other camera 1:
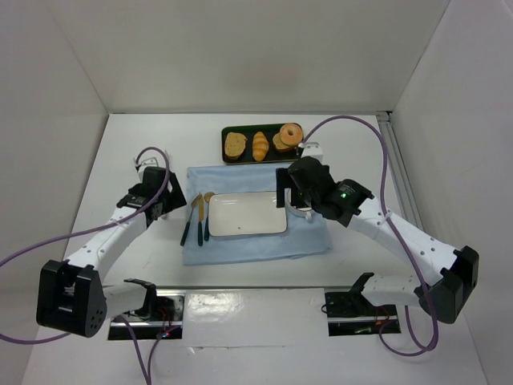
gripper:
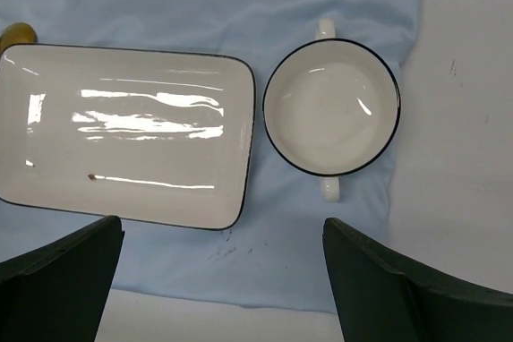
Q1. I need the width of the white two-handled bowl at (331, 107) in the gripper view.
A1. about 10.5 centimeters

